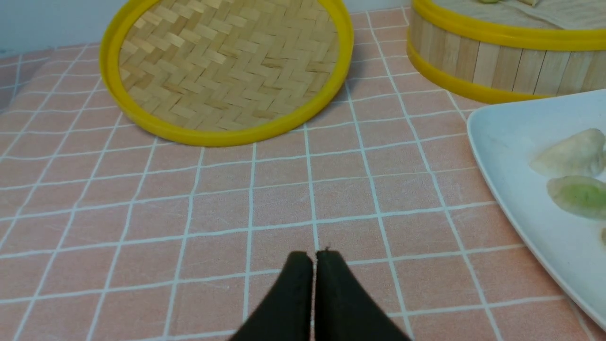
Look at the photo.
Along the viewing direction, how far away is the surface at (315, 182)?
34.4 centimetres

how far the surface at (399, 178) from the flat woven lid at (227, 66)
23.5 centimetres

Which is further off, the flat woven lid at (227, 66) or the plate at (511, 156)?
the flat woven lid

Farther one, the surface at (228, 72) or the surface at (554, 183)?
the surface at (228, 72)

The surface at (399, 178) and the surface at (151, 42): which one is nearer to the camera?
the surface at (399, 178)

Compute the depth of the surface at (397, 40) in camera coordinates.
51.5 centimetres

